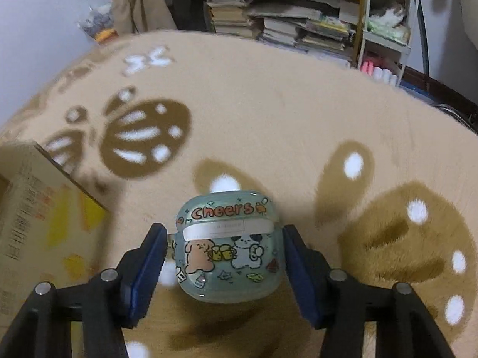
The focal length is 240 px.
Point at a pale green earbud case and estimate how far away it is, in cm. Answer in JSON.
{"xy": [226, 251], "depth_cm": 10.0}
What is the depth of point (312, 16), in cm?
77.4
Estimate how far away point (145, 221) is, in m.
0.199
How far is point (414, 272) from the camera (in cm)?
13.3
